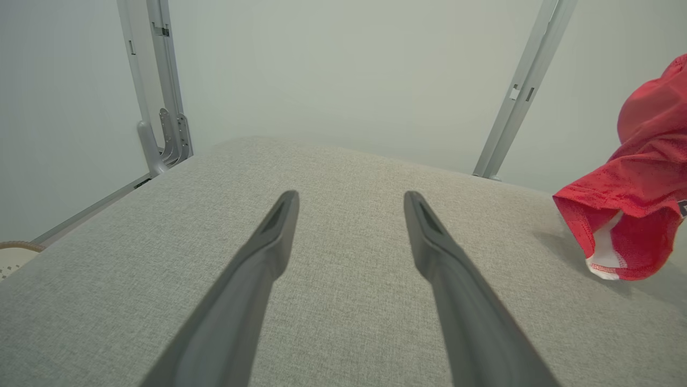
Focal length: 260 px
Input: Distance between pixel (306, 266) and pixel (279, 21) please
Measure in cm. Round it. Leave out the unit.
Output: 63
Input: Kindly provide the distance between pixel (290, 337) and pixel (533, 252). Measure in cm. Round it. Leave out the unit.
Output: 28
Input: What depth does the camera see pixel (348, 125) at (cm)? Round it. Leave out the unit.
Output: 73
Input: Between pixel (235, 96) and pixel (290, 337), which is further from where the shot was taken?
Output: pixel (235, 96)
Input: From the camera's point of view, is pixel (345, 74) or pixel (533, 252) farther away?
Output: pixel (345, 74)
